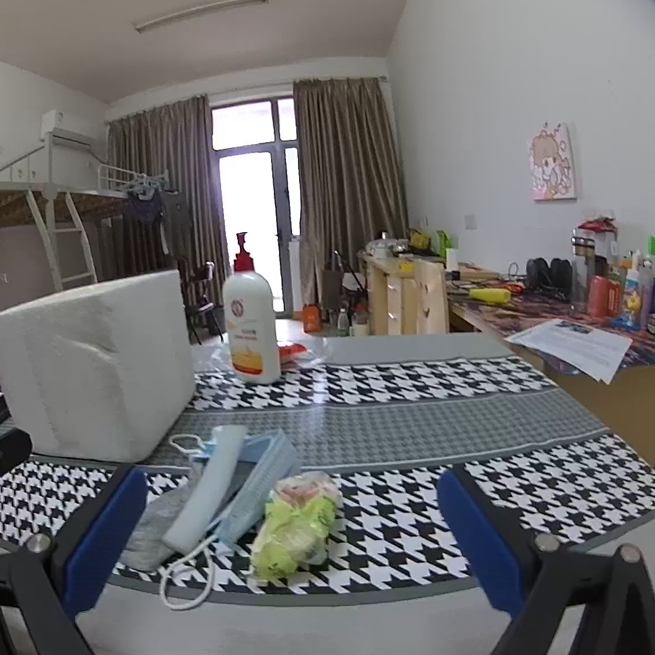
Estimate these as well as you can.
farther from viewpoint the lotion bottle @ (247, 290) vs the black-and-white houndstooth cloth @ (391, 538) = the lotion bottle
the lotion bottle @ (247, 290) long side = 19.0 centimeters
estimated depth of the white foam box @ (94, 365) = 25.8 centimeters
